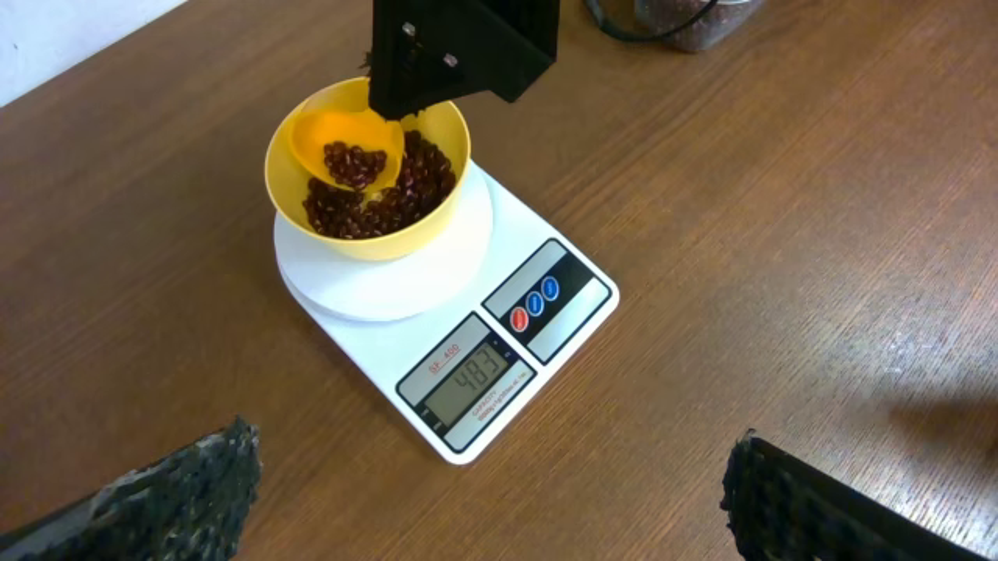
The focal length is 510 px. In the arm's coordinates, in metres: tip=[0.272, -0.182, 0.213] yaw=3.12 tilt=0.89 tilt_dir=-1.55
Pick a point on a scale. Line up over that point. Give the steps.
Scale: at (515, 234)
Going straight down, the gripper lands at: (514, 496)
Offset right in the image ≈ 0.002 m
Offset up in the image ≈ 0.161 m
Image right, in the arm's axes = (cos(yaw), sin(yaw)) = (cos(3.12), sin(3.12)) = (-1.000, 0.022)
Image up, in the arm's axes = (-sin(yaw), cos(yaw)) = (-0.022, -1.000)
Move = offset right · image right + offset up · image up = 0.002 · (-1.000, 0.022) + 0.161 · (-0.022, -1.000) = (-0.006, -0.161) m
Goal = tip + move = (0.272, -0.182) + (-0.006, -0.161) = (0.266, -0.343) m
Distance to move = √((-0.006)² + (-0.161)²) = 0.161 m
Lined up before moving (within 0.02 m)? 0.161 ≥ 0.02, so no
